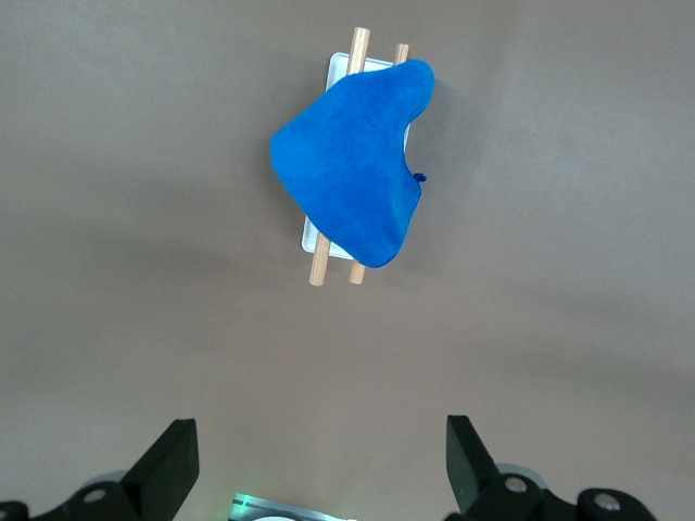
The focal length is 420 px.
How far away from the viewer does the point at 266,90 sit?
498 millimetres

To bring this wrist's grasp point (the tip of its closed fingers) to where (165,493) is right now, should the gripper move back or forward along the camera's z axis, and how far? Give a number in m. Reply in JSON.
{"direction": "back", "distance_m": 0.040}

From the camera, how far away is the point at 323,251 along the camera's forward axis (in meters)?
0.414

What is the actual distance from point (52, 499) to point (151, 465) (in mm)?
738

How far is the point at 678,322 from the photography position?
0.562 m

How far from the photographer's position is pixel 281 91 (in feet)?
1.634

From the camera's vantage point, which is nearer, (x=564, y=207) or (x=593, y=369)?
(x=564, y=207)

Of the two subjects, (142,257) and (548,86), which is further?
(142,257)

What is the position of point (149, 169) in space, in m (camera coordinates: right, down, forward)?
(-0.252, -0.119, 0.522)

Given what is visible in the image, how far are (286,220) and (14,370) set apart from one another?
0.451m

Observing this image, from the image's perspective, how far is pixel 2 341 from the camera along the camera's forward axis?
1.912ft

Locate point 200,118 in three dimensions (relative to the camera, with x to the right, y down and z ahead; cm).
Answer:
(-18.2, -17.7, 50.7)

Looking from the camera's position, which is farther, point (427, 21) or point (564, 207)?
point (564, 207)

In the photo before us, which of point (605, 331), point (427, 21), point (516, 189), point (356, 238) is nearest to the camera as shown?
point (356, 238)

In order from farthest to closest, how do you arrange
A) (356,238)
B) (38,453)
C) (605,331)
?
1. (38,453)
2. (605,331)
3. (356,238)

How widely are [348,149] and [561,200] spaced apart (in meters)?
0.306

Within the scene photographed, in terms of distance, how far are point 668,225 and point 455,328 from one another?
298 millimetres

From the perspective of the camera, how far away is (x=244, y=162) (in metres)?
0.519

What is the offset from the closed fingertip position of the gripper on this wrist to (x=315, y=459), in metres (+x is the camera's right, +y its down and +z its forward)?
(-0.042, 0.228, 0.461)

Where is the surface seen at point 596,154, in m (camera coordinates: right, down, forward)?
(0.300, -0.135, 0.510)

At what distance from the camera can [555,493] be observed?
24.93 inches

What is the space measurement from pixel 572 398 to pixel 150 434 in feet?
2.021

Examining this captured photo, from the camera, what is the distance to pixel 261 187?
527 millimetres

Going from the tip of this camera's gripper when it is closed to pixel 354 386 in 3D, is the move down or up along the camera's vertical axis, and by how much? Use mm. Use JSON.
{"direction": "down", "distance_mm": 110}

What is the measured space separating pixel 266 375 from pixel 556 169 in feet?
1.532

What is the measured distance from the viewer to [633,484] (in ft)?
2.055

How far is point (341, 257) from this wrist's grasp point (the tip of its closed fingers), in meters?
0.388
